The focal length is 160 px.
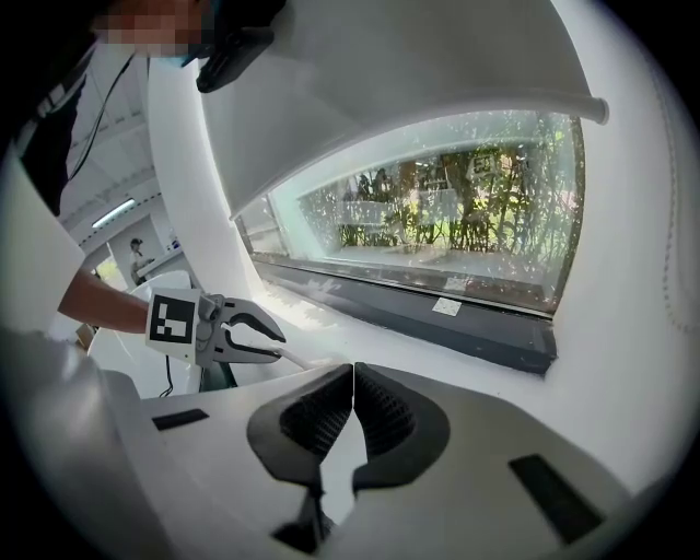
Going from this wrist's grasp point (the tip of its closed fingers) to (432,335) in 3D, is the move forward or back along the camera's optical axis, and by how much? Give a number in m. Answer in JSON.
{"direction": "forward", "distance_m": 0.130}

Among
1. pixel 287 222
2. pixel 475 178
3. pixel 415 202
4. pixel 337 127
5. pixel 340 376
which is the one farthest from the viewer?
pixel 287 222

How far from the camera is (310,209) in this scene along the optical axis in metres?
0.51

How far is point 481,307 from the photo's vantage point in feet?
0.73

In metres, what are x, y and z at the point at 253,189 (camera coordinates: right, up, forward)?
(-0.225, 0.208, 0.317)

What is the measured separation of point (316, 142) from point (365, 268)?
30.3cm

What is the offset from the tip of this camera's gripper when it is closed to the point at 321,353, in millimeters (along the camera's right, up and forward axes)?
(-50, -83, 184)

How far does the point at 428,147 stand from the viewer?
0.770 ft

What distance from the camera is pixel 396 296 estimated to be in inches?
12.02

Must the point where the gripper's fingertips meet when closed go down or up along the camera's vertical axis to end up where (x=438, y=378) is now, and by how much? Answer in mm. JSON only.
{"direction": "down", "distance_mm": 84}

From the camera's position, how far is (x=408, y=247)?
0.37 m

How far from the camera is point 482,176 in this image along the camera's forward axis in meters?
0.21

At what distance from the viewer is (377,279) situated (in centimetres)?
37.0

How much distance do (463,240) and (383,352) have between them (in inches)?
10.37

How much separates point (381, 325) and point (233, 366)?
1.071 ft

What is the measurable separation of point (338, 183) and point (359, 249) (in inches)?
7.47

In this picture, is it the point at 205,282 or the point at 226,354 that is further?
the point at 205,282

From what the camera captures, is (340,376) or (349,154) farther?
(349,154)

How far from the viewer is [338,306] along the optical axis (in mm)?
376

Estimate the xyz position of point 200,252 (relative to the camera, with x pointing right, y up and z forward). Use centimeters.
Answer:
(-52.3, 9.9, 45.1)

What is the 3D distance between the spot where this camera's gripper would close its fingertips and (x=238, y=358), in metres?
0.19

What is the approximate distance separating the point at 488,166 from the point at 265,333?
0.47m

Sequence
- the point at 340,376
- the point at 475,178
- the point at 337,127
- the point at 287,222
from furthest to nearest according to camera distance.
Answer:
the point at 287,222 > the point at 475,178 > the point at 337,127 > the point at 340,376

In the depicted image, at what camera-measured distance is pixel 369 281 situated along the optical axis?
1.227 feet

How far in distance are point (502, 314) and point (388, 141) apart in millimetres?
367

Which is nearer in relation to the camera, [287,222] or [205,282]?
[205,282]

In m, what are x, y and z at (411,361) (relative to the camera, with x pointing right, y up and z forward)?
(0.092, -0.124, 0.232)
